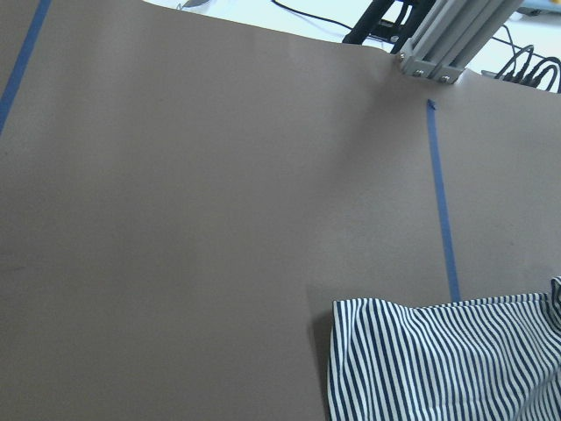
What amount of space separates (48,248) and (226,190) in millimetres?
143

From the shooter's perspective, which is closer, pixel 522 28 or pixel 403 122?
pixel 403 122

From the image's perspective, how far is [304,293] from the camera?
0.333 metres

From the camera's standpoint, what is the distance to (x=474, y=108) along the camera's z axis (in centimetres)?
46.6

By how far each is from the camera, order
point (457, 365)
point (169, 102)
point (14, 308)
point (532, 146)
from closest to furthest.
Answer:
point (14, 308) < point (457, 365) < point (169, 102) < point (532, 146)

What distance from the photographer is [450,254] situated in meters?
0.381

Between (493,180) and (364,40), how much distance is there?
0.908 ft

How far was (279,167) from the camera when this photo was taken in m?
0.375

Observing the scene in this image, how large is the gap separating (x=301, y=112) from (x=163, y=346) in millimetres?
250

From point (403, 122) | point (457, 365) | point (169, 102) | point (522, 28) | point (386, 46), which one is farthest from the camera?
point (522, 28)

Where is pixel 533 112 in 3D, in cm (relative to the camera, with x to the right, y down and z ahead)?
(30.3, -12.0, 48.7)

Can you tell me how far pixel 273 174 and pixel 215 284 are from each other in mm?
114

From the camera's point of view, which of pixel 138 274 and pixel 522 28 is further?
pixel 522 28

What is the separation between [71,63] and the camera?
0.367 metres

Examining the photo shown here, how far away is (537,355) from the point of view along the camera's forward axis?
1.129ft

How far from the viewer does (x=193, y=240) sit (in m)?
0.329

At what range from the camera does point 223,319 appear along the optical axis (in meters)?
0.310

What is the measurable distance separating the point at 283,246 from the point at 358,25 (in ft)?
1.239

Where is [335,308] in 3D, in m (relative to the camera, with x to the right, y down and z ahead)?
(0.042, 0.073, 0.314)

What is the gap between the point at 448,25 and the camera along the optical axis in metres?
0.401

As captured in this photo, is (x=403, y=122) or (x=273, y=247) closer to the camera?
(x=273, y=247)

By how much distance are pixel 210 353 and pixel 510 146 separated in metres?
0.389

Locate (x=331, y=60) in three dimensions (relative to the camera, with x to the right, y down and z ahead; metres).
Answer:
(0.055, -0.166, 0.444)
